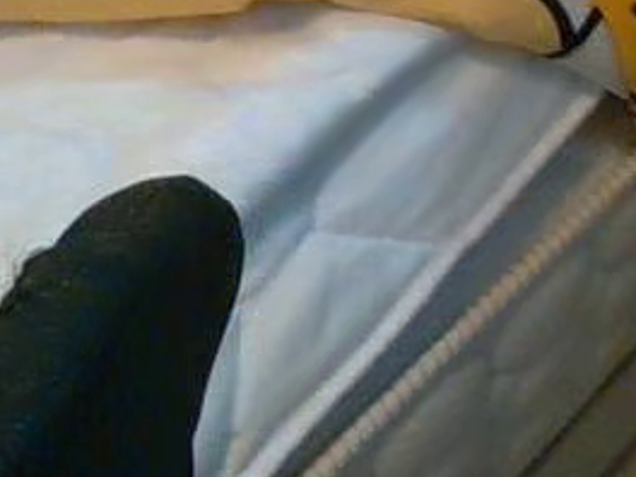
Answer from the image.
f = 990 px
Prompt: The spot at pixel x=548, y=326 — depth?
Options: 22.0 centimeters | 43.5 centimeters
Response: 43.5 centimeters

Prompt: Tell me the distance from the viewpoint to the spot at pixel x=208, y=126.
Options: 32.0 centimeters | 52.0 centimeters | 19.7 centimeters
Response: 32.0 centimeters

Prompt: the depth at the spot at pixel x=564, y=415?
Options: 52.7 centimeters | 104.1 centimeters
Response: 52.7 centimeters

Prompt: camera to the spot at pixel x=495, y=355 distance pls
Options: 40.9 centimeters | 69.4 centimeters
Response: 40.9 centimeters

